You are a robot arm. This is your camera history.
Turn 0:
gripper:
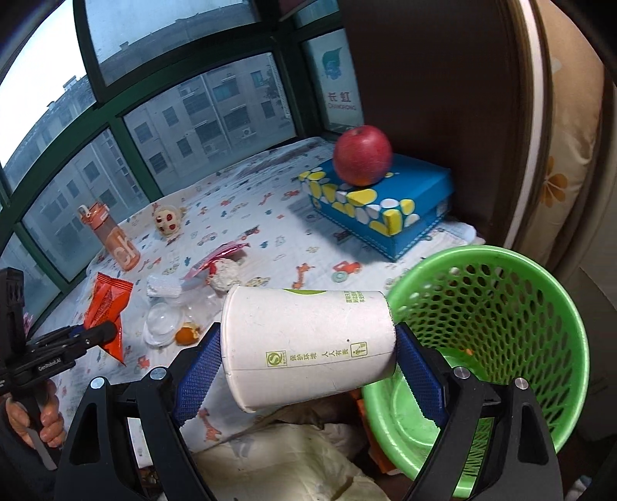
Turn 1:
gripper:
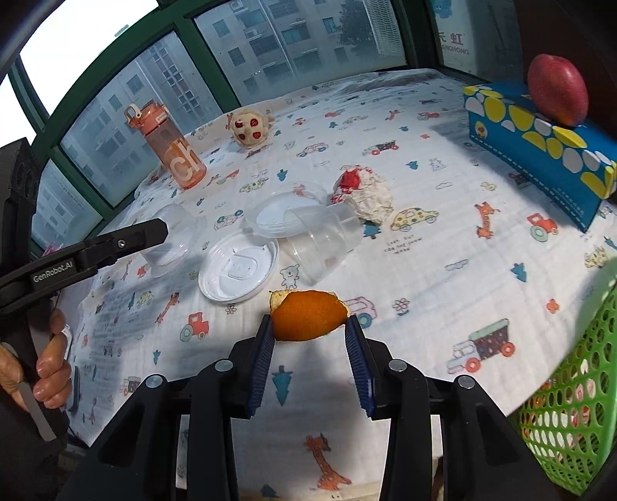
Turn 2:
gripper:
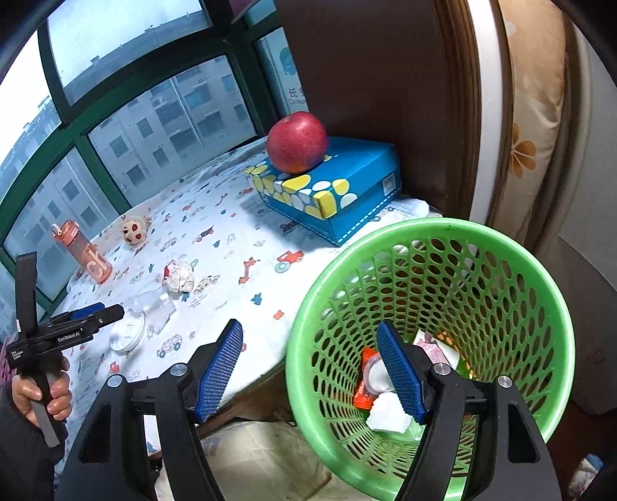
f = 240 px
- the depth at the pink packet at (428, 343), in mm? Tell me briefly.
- 297 millimetres, roughly.
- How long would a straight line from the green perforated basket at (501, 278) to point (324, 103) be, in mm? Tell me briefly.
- Approximately 390 millimetres.
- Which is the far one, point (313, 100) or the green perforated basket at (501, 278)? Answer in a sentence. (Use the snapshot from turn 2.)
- The farther one is point (313, 100).
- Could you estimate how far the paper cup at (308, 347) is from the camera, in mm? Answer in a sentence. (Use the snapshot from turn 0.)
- That's 100 millimetres.
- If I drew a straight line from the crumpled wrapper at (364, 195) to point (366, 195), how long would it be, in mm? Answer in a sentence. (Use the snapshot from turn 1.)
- The distance is about 1 millimetre.
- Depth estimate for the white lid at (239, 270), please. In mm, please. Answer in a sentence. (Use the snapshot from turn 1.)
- The camera is 251 millimetres from the white lid at (239, 270).
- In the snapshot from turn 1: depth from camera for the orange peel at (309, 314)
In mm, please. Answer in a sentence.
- It's roughly 115 millimetres from the lens.
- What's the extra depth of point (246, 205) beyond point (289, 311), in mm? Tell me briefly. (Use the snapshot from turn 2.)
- 213 millimetres, approximately.
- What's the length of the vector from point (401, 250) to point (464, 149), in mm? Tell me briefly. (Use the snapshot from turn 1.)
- Somewhere around 198 millimetres.
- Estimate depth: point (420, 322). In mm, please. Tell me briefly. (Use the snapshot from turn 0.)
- Close to 303 millimetres.
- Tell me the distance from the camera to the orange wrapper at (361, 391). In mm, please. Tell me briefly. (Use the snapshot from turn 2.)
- 303 millimetres from the camera.
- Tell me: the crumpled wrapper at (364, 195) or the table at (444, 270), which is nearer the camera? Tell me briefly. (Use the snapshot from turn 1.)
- The table, I think.
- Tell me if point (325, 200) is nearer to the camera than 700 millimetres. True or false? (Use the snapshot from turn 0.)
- True
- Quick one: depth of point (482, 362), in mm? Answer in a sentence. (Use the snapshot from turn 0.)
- It's 311 millimetres away.
